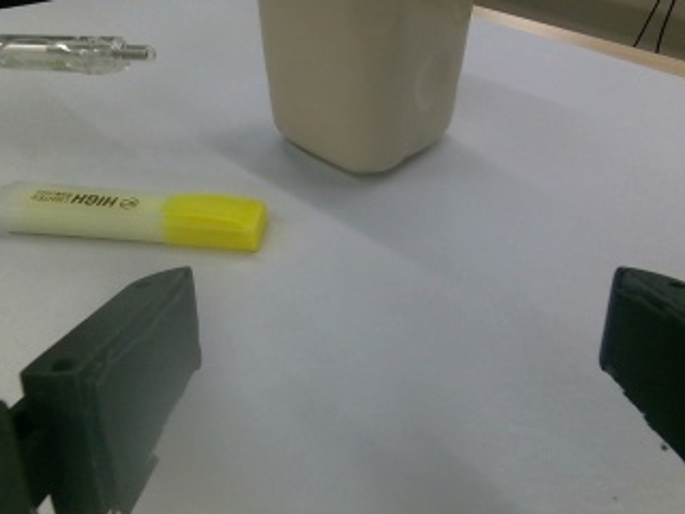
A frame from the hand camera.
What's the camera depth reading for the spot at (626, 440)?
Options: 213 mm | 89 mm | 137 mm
137 mm
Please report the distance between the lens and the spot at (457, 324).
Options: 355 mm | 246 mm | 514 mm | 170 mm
170 mm
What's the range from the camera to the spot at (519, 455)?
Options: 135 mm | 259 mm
135 mm
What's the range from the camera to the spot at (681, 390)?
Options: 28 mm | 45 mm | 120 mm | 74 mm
74 mm
